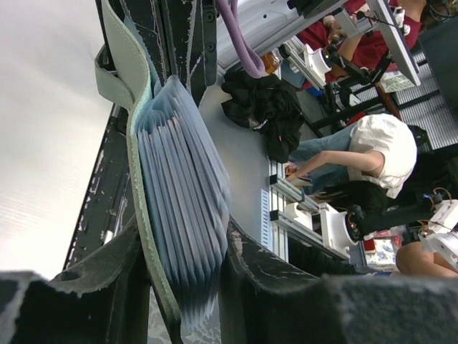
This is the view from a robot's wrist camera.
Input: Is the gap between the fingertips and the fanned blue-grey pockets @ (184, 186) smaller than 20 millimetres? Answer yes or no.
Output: No.
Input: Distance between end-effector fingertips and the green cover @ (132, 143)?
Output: ~5.7 centimetres.
